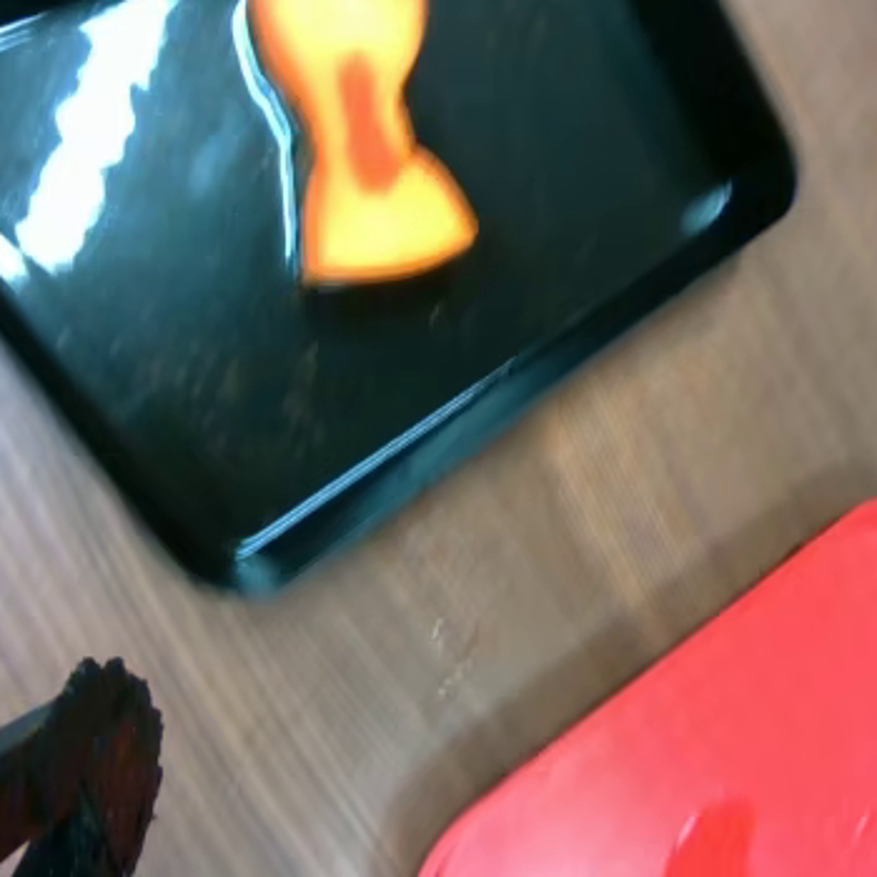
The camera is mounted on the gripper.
the red tray at (762,765) alignment move from the gripper axis (centimeters; use signs: + is right and up):
(9.1, -22.2)
fingertip plane to the red tray at (762,765) (centimeters):
18.8
the black tray at (271,402) along-axis distance ahead of gripper (centimeters):
17.5
the black tray at (271,402) sideways correction (centimeters; use signs: + is right):
-9.5
